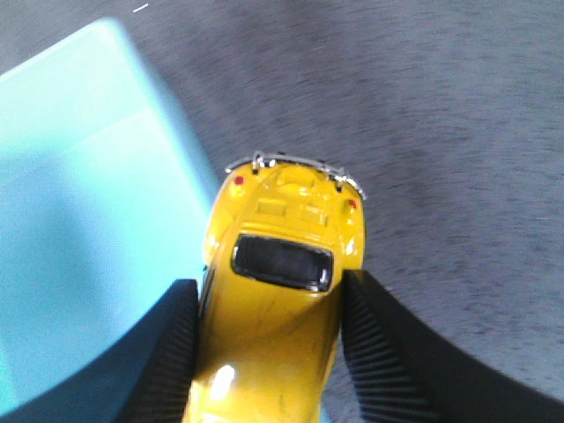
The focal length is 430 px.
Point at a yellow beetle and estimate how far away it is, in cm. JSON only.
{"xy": [285, 233], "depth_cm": 11.3}
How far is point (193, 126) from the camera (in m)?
0.371
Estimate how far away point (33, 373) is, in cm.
34.4
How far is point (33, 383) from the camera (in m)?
0.341
